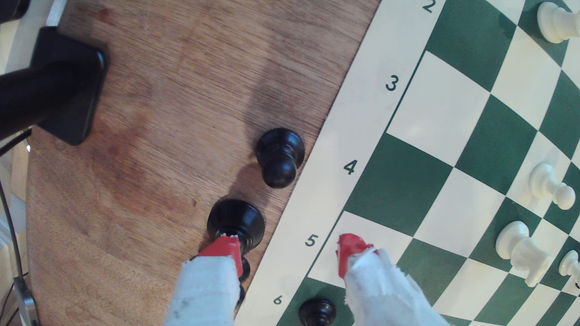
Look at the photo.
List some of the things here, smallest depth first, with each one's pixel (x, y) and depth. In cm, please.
- white chess piece: [557, 25]; 11.6 cm
- black chess piece: [280, 151]; 13.4 cm
- black chess pawn: [239, 218]; 14.5 cm
- green and white chessboard: [428, 146]; 14.7 cm
- white chess piece: [542, 182]; 14.8 cm
- white chess piece: [514, 243]; 15.6 cm

